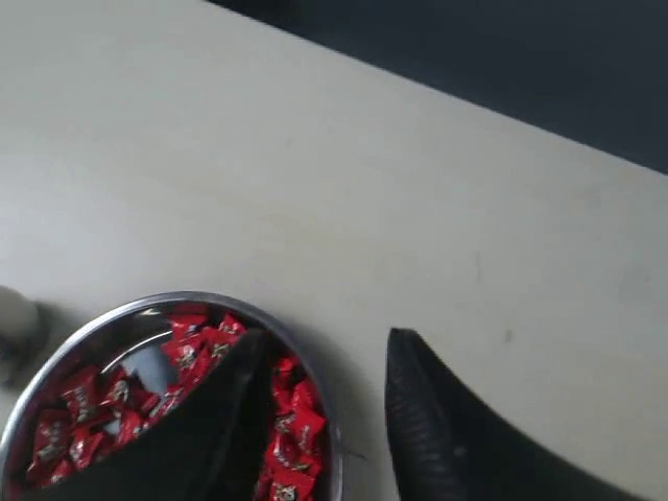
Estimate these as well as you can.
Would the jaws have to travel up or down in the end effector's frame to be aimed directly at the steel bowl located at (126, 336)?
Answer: Down.
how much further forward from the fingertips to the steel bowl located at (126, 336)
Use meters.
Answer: 0.236 m.
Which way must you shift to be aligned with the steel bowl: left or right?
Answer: Left.
